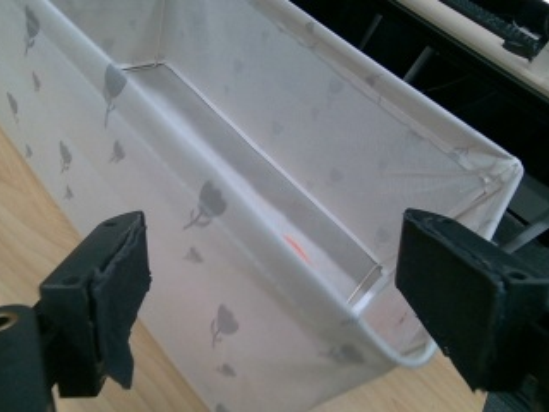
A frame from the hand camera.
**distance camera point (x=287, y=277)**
Maybe 176 mm.

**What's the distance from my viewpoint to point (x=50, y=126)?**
It's roughly 282 mm from the lens.

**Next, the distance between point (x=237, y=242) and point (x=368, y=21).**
The distance is about 2079 mm.

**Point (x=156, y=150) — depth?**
Close to 203 mm.

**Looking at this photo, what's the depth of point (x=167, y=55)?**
Looks like 560 mm.

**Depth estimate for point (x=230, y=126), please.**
About 537 mm.

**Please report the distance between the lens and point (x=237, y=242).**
The camera is 189 mm from point (x=237, y=242).

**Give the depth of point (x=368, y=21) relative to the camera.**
It's 1960 mm away.

